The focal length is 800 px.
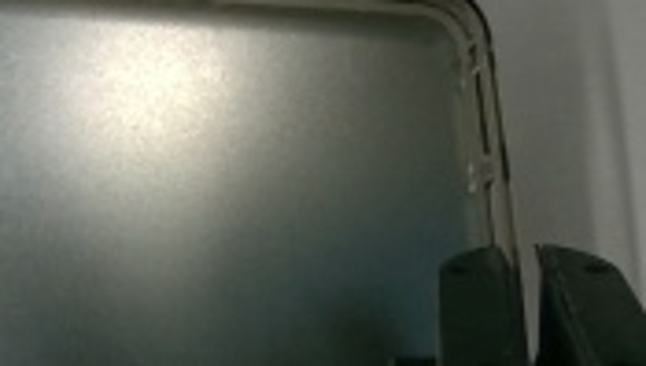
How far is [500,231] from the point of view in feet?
0.51

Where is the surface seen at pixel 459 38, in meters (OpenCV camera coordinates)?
(0.028, -0.029, 0.165)

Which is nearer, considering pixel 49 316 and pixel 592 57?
pixel 49 316

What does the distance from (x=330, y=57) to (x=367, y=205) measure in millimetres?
28

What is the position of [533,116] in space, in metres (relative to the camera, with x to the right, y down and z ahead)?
(0.046, -0.015, 0.172)

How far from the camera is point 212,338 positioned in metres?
0.12

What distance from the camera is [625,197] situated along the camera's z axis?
0.15 metres

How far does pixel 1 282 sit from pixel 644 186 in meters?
0.11

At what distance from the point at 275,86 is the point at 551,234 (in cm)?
6.5

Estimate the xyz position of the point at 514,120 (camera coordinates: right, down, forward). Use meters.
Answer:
(0.043, -0.014, 0.174)

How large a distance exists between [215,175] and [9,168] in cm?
2.9

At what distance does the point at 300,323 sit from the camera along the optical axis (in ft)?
0.43

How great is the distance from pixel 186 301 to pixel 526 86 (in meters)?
0.09

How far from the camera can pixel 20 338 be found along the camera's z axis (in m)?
0.11

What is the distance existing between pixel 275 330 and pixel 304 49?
51mm

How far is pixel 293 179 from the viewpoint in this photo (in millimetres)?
138

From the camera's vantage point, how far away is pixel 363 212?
142 mm

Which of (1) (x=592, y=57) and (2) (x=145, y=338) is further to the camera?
(1) (x=592, y=57)

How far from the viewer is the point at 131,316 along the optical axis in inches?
4.68

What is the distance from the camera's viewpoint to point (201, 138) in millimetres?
131
